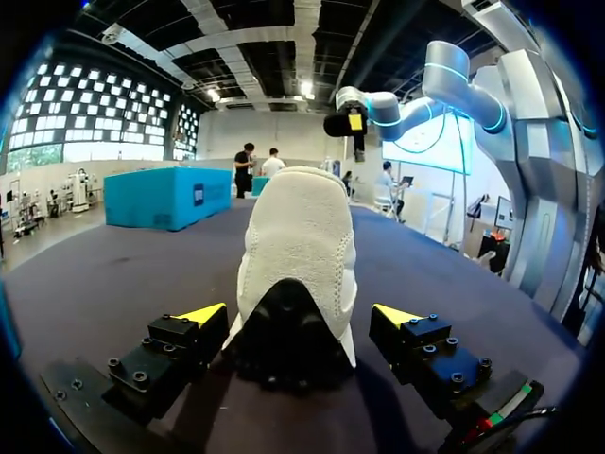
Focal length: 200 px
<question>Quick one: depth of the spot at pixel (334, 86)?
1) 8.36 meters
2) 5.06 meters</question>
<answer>2</answer>
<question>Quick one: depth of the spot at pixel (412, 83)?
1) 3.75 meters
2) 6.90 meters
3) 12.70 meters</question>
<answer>1</answer>
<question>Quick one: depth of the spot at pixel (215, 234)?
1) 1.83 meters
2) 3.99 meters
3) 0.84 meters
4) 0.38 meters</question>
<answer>4</answer>
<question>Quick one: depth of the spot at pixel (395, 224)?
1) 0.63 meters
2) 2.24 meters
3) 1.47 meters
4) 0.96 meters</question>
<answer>1</answer>
